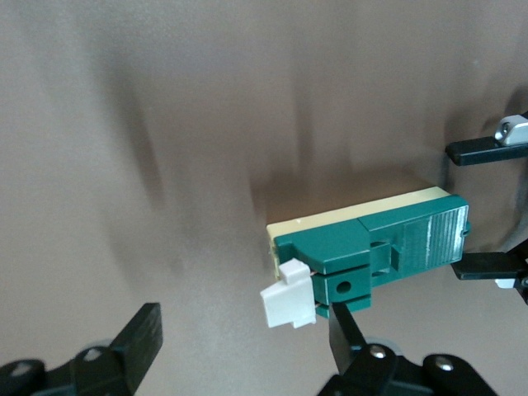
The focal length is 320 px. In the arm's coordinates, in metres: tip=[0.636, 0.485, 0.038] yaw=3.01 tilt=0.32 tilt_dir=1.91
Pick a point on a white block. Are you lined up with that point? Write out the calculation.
White block: pixel (289, 301)
Going straight down, the gripper lands at: (237, 264)
Error right in the image ≈ 0.023 m
Error up in the image ≈ 0.006 m (measured in the arm's xy plane; from this camera angle, the point appears below the landing spot)
Image right, in the arm's axes = (cos(yaw), sin(yaw)) = (cos(3.01), sin(3.01)) = (-0.991, 0.131)
Image up, in the arm's axes = (-sin(yaw), cos(yaw)) = (-0.131, -0.991)
Move = error right · image right + error up · image up = 0.023 · (-0.991, 0.131) + 0.006 · (-0.131, -0.991) = (-0.024, -0.003) m
New position = tip + move = (0.636, 0.485) + (-0.024, -0.003) = (0.612, 0.482) m
Length of the move = √((-0.024)² + (-0.003)²) = 0.024 m
Lined up (within 0.02 m)? 0.024 ≥ 0.02, so no
